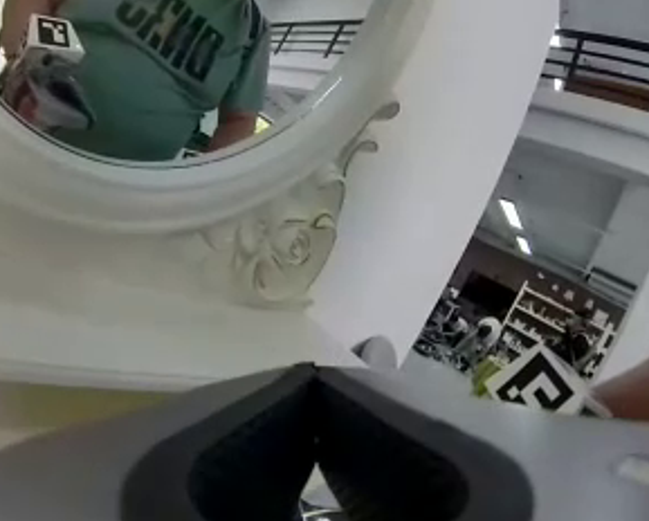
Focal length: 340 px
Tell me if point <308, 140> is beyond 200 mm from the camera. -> Yep.
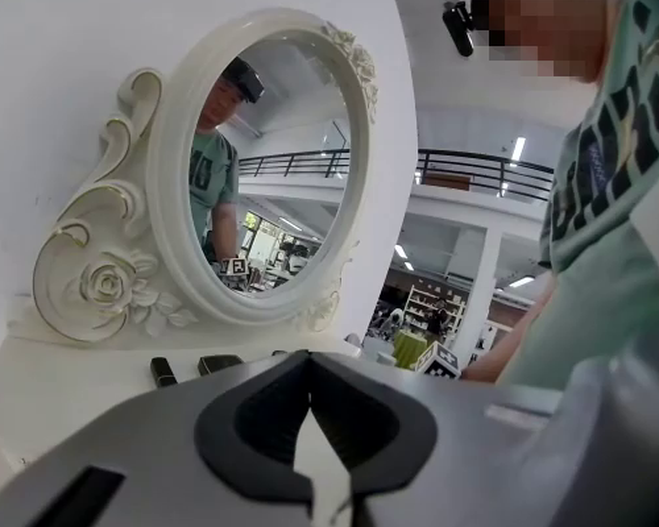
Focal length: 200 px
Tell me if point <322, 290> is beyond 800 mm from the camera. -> Nope.
